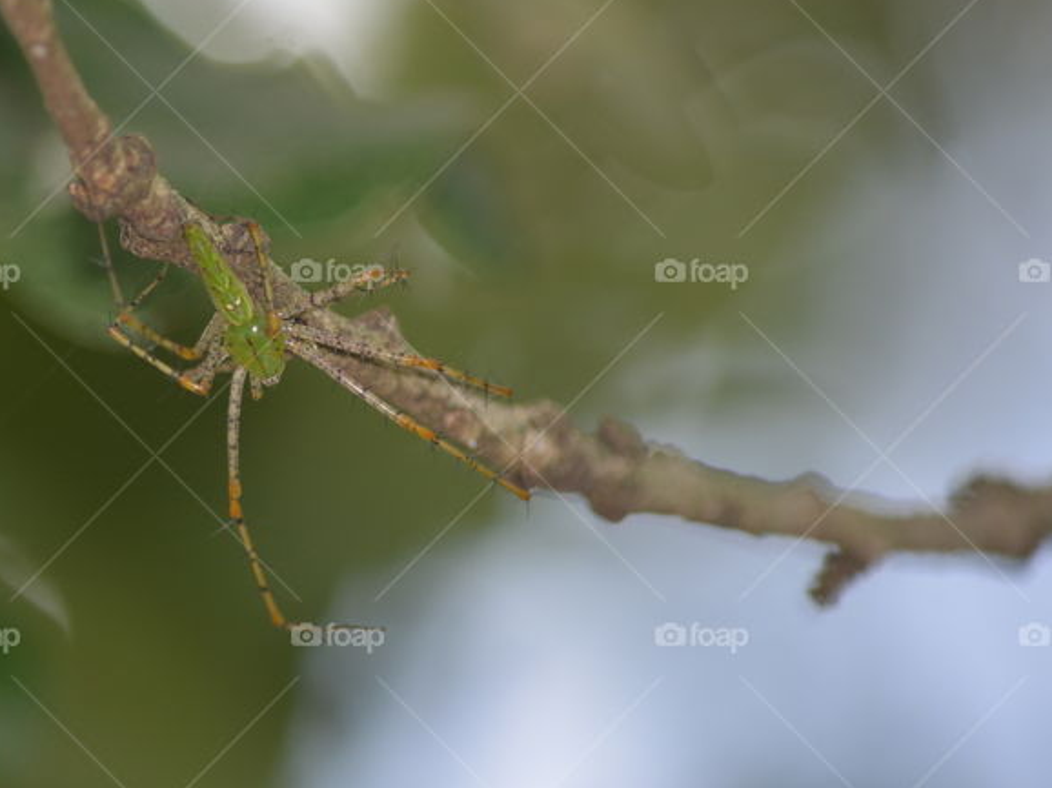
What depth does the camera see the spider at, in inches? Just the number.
5.2
